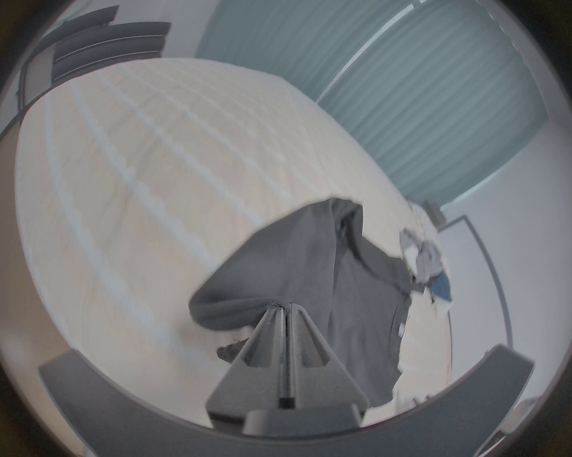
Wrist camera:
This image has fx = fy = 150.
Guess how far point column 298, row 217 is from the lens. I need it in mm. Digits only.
197
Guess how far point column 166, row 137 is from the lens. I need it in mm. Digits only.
164
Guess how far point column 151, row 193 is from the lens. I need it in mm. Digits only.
129
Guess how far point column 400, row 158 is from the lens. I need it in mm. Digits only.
1170
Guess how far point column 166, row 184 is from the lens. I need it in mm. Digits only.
143
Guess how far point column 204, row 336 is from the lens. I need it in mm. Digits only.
104
